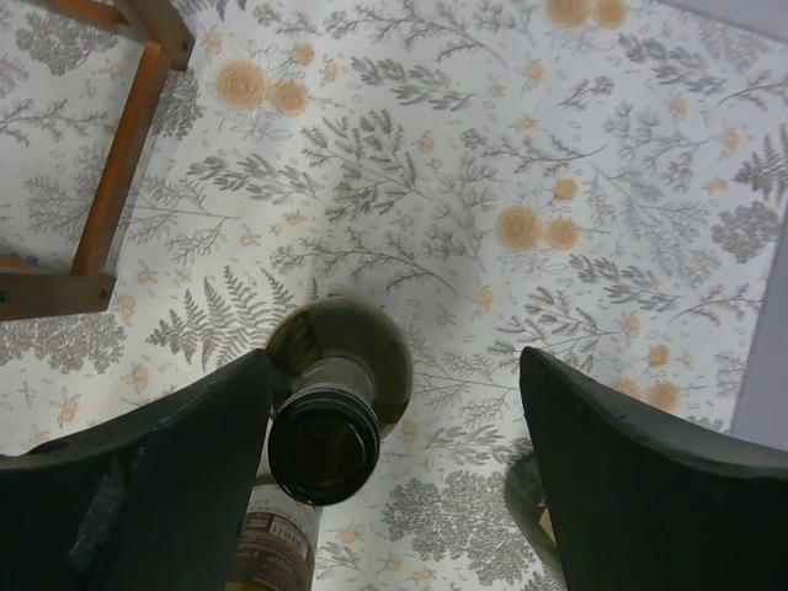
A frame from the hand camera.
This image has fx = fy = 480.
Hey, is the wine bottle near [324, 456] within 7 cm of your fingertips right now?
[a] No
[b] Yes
[b] Yes
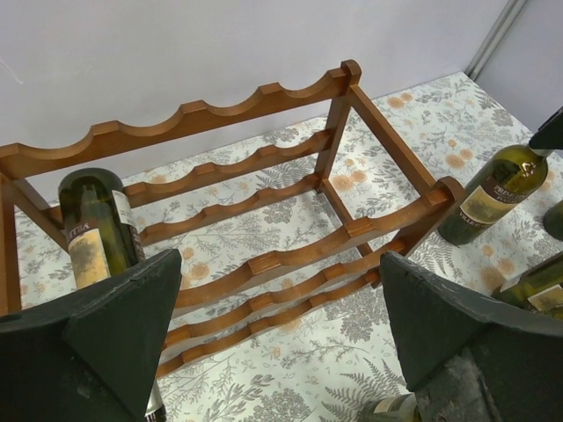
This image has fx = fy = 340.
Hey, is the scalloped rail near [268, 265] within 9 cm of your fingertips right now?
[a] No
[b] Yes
[a] No
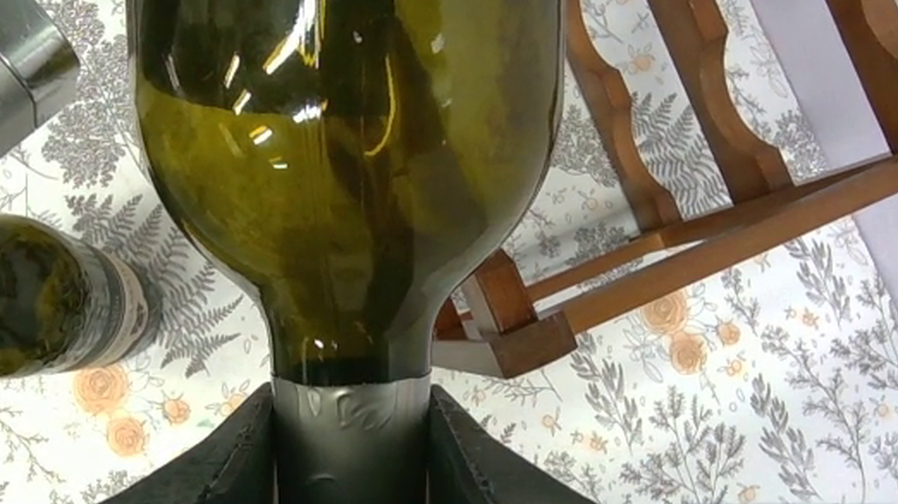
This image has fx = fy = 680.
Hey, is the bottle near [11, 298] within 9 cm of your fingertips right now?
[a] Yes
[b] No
[b] No
